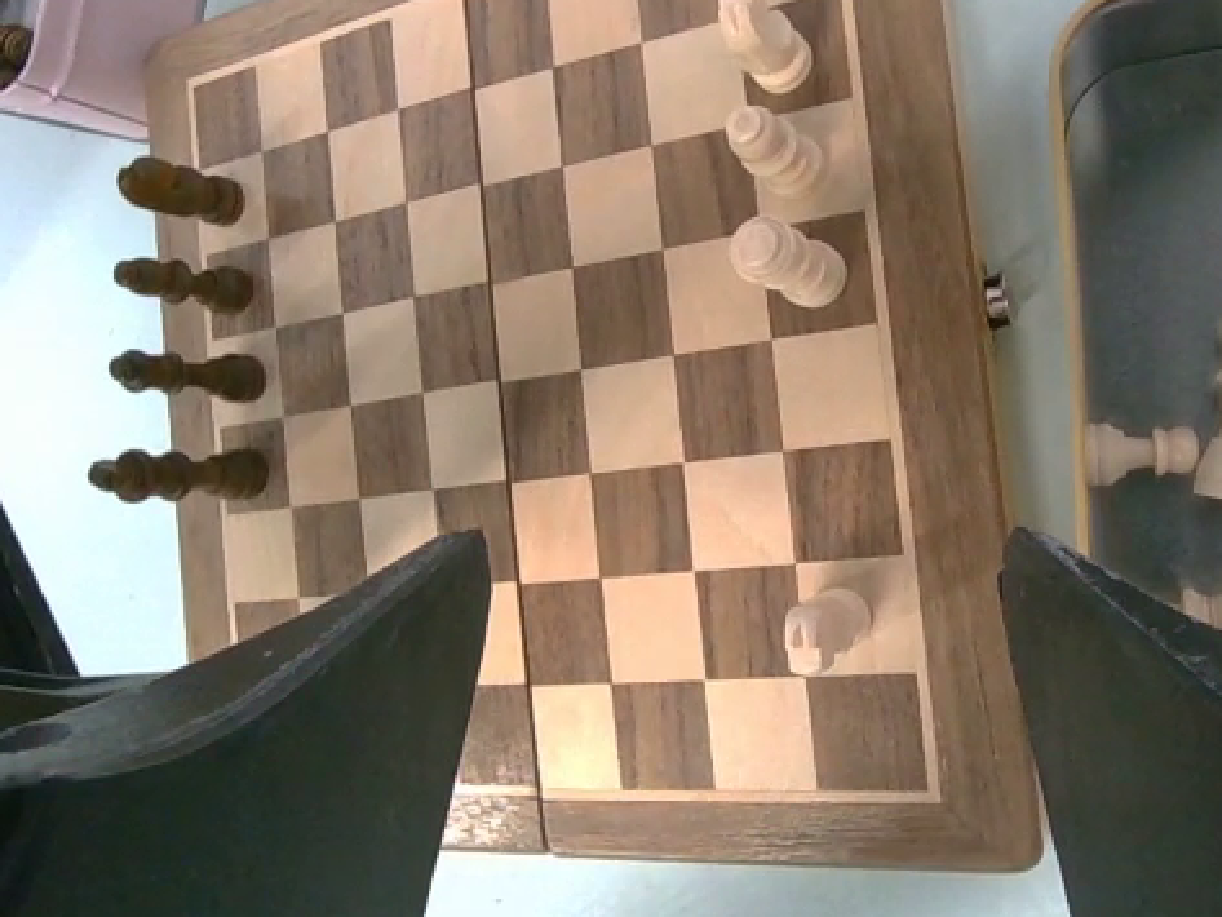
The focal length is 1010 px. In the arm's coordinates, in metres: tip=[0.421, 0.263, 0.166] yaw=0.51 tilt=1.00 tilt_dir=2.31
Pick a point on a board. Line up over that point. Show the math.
Board: at (507, 329)
Where the gripper would land: (904, 531)
Gap right in the image ~ -0.118 m
Gap up in the image ~ 0.060 m
Image right, in the arm's axes = (cos(yaw), sin(yaw)) = (cos(0.51), sin(0.51)) = (0.873, 0.488)
Image up, in the arm's axes = (-sin(yaw), cos(yaw)) = (-0.488, 0.873)
Move = gap right * image right + gap up * image up = -0.118 * (0.873, 0.488) + 0.060 * (-0.488, 0.873) = (-0.132, -0.005) m
Goal = tip + move = (0.421, 0.263) + (-0.132, -0.005) = (0.289, 0.258) m
Distance to move = sqrt((-0.132)**2 + (-0.005)**2) = 0.132 m
Already lined up (within 0.02 m)? 0.132 >= 0.02, so no
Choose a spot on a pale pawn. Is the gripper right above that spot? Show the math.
Pale pawn: at (771, 50)
Where the gripper would land: (904, 531)
Gap right in the image ~ -0.024 m
Gap up in the image ~ 0.119 m
Image right, in the arm's axes = (cos(yaw), sin(yaw)) = (cos(0.51), sin(0.51)) = (0.873, 0.488)
Image up, in the arm's axes = (-sin(yaw), cos(yaw)) = (-0.488, 0.873)
Move = gap right * image right + gap up * image up = -0.024 * (0.873, 0.488) + 0.119 * (-0.488, 0.873) = (-0.079, 0.092) m
Goal = tip + move = (0.421, 0.263) + (-0.079, 0.092) = (0.342, 0.355) m
Distance to move = sqrt((-0.079)**2 + 0.092**2) = 0.121 m
Lined up (within 0.02 m)? 0.121 >= 0.02, so no
